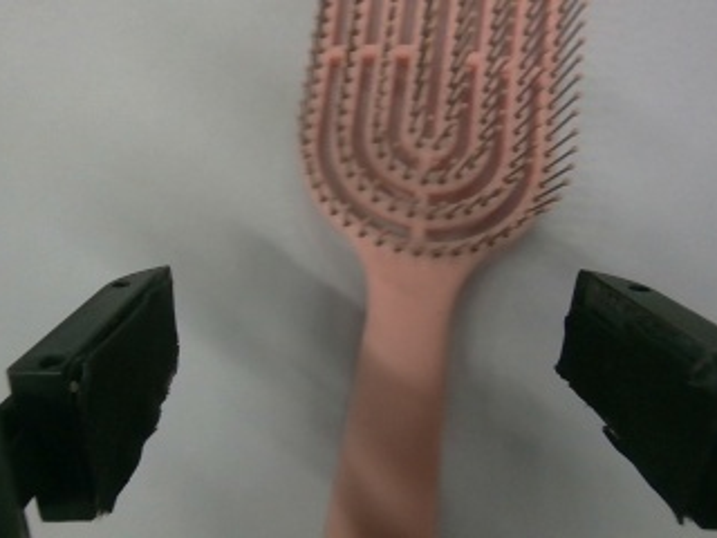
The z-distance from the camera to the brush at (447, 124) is 5 inches.
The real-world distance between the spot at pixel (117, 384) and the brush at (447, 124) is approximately 4 inches.
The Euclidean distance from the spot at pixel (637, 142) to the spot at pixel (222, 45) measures 5 inches.
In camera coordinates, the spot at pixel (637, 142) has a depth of 6 inches.
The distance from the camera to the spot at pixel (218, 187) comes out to 6 inches.
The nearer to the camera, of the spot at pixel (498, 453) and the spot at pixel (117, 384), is the spot at pixel (117, 384).
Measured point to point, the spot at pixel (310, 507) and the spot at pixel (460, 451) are 2 inches apart.
